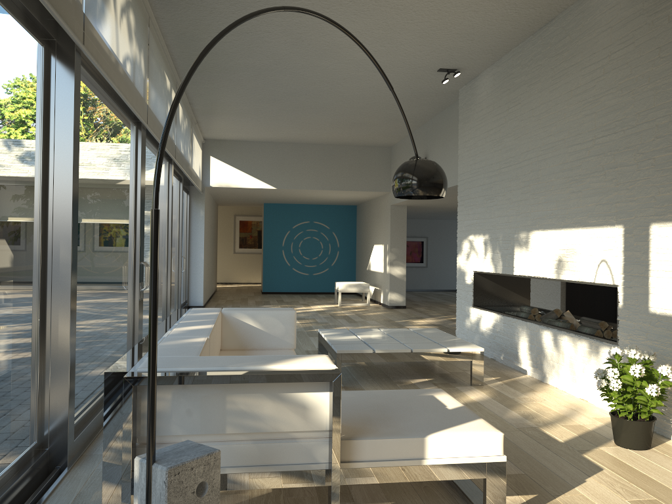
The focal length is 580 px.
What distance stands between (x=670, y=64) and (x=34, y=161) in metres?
3.57

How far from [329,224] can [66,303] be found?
37.7 feet

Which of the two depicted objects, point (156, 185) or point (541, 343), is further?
point (541, 343)

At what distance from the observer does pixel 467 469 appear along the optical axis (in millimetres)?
2306

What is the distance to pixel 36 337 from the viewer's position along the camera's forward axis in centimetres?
277

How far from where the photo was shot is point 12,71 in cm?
244

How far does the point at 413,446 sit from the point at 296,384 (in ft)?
1.74

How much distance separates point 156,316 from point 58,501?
54.8 inches

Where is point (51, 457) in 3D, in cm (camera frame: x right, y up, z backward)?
(-139, -104, -284)

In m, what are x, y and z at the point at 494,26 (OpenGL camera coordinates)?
(1.37, 1.89, -5.04)

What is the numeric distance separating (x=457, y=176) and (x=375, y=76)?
178 cm

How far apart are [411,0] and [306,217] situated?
32.2 ft

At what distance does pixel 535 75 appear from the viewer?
5.16 m

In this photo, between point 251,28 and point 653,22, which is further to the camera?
point 251,28

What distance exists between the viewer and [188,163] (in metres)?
8.11

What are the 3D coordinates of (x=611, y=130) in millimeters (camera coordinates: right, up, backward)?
(1918, 791, -4055)

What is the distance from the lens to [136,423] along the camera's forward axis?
2.12 metres

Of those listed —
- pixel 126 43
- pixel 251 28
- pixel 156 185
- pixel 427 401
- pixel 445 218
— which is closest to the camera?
pixel 156 185

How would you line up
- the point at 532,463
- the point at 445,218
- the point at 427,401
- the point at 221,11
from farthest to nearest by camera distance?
the point at 445,218 > the point at 221,11 > the point at 532,463 > the point at 427,401

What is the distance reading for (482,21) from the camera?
16.2ft

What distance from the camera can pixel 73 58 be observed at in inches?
113

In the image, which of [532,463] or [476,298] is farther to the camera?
[476,298]

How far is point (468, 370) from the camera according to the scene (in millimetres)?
5369
